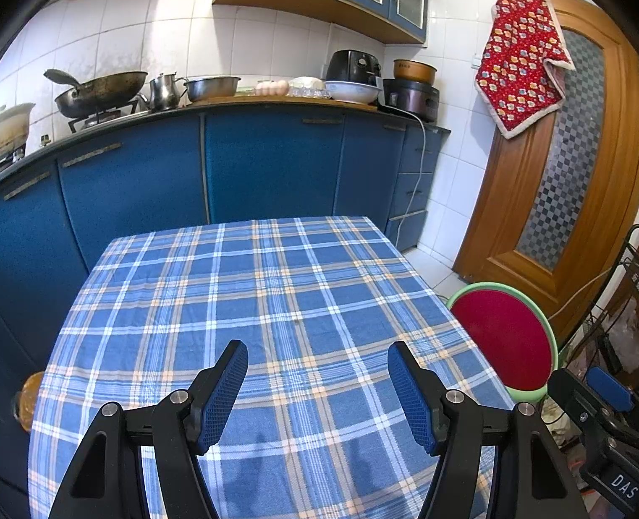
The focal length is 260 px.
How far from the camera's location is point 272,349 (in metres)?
0.257

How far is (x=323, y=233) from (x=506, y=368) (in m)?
0.481

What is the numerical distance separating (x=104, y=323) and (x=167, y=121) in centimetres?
45.7

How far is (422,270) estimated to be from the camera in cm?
139.8

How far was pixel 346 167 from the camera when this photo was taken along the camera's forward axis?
889 millimetres

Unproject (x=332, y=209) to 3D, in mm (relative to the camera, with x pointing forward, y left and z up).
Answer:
(954, -47, 186)

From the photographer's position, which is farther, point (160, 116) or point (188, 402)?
point (160, 116)

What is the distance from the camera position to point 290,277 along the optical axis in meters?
0.363

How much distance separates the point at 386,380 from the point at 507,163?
122.9 centimetres

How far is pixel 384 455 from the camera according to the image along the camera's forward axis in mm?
167

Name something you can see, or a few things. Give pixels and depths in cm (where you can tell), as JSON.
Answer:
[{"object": "table", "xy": [283, 283], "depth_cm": 35.0}, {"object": "bin", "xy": [506, 338], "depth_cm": 41.5}, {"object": "wok", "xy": [99, 90]}]

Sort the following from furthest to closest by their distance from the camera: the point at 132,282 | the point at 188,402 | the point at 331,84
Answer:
the point at 331,84
the point at 132,282
the point at 188,402

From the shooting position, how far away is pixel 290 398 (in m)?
0.211

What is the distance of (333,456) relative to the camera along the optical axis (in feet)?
0.548

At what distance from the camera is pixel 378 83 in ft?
2.936

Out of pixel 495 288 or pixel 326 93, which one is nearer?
pixel 495 288

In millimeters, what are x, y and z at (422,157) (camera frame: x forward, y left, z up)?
(1165, -517, 520)

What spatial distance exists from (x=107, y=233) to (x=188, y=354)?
47.7cm
